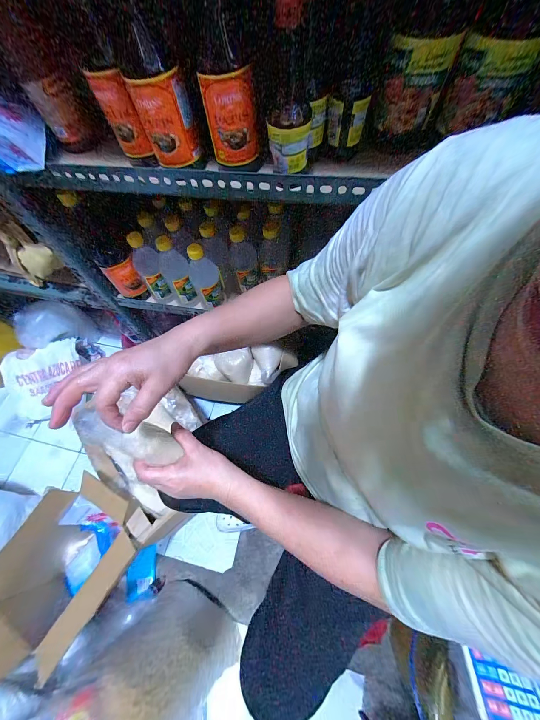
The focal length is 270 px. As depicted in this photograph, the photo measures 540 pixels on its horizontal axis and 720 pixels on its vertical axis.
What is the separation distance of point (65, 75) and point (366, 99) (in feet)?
1.20

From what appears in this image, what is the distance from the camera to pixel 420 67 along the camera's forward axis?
0.27m

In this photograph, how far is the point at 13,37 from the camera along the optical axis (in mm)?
299

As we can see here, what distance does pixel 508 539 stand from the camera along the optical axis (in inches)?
6.40

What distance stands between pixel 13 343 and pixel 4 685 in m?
0.92

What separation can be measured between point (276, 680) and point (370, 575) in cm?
29.9

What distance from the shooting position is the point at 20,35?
0.30m

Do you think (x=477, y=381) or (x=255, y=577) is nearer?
(x=477, y=381)

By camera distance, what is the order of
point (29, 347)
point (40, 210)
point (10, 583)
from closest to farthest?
point (40, 210)
point (10, 583)
point (29, 347)

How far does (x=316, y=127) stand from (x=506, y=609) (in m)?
0.47

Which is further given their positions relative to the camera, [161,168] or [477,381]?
[161,168]

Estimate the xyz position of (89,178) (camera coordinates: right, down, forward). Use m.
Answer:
(-0.254, -0.256, 0.375)

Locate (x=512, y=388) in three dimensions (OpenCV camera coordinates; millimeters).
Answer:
(158, 18, 173)

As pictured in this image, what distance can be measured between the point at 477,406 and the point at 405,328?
76 millimetres

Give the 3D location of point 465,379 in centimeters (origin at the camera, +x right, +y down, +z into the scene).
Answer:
(14.0, 1.4, 19.0)

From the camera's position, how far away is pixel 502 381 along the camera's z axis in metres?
0.18

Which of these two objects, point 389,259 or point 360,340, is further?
point 360,340

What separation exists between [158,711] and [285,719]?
0.23 metres

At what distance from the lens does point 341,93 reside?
29.3 centimetres

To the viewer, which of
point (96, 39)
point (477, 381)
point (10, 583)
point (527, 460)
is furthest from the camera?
point (10, 583)

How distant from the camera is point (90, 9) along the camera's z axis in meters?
0.26

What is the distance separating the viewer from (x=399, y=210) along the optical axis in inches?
8.05

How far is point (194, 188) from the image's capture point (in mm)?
356
